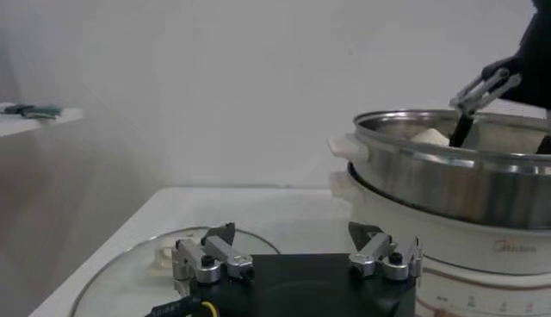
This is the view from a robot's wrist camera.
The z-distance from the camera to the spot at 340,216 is 0.581 m.
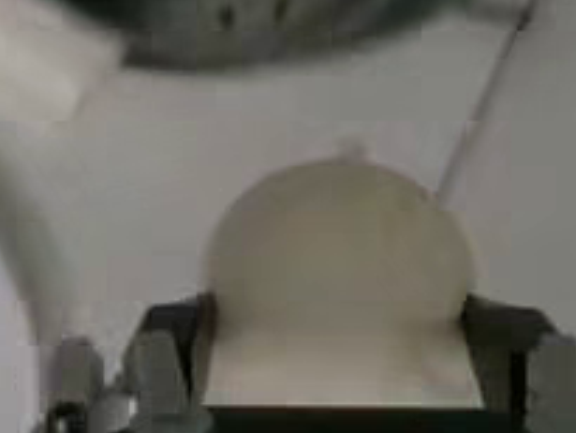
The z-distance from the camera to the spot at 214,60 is 0.401 m.
